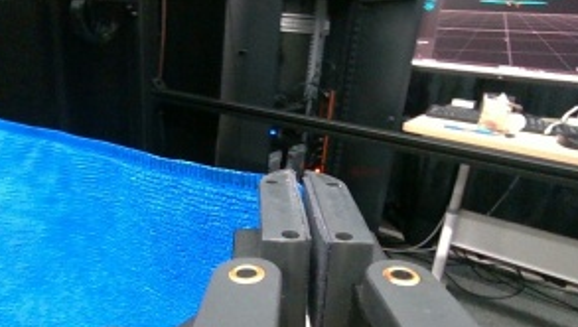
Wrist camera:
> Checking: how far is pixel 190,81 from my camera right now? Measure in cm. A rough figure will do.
It's 157 centimetres away.
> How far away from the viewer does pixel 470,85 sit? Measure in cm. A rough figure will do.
185 centimetres.
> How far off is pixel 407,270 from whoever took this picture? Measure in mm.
It's about 73 millimetres away.
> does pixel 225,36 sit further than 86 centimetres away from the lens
Yes.
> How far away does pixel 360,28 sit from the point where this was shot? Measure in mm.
Pixel 360,28 sits about 1951 millimetres away.
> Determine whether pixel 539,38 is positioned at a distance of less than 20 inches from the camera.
No.
